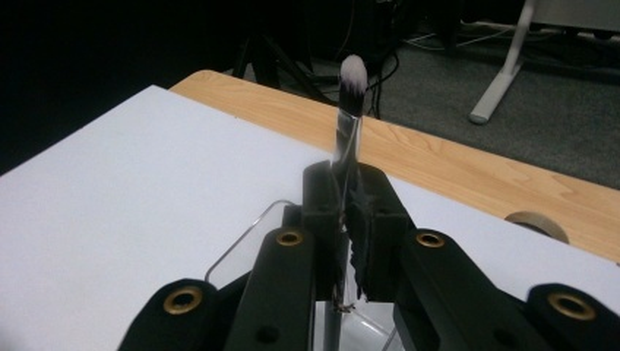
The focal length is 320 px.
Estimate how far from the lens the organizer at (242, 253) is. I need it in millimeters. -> 278
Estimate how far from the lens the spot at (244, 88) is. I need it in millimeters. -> 507
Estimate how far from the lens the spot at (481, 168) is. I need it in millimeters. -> 331
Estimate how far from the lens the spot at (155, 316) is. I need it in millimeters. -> 53
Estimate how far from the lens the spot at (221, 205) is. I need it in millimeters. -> 319
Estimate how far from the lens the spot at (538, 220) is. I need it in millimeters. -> 281
